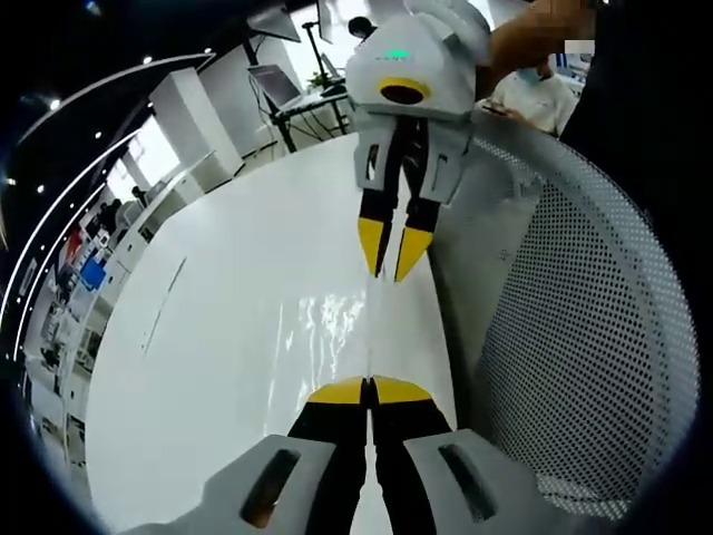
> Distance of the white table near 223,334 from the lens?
29.6 cm
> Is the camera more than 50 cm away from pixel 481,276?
No
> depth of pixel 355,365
22.1 cm
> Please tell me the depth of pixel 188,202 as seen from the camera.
238.8 cm
